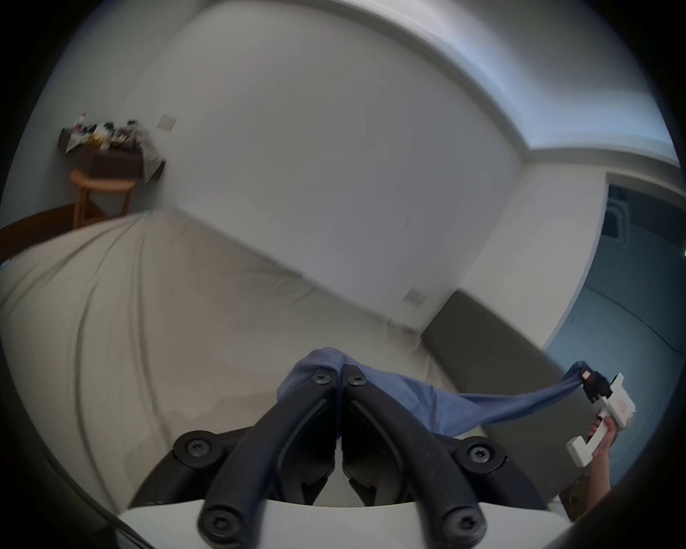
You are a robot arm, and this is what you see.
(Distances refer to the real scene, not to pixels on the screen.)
The distance from the spot at (431, 359) to the spot at (445, 157) is 135.8 centimetres.
From the spot at (502, 314) to the spot at (349, 193) it is 120.8 centimetres.
The distance from the camera to the spot at (349, 193) is 114.1 centimetres.
How much farther the spot at (502, 314) is than the spot at (225, 309) from the camera: 40.3 centimetres.
A straight line from the spot at (326, 380) to the spot at (225, 309) would be 63.7 centimetres long.
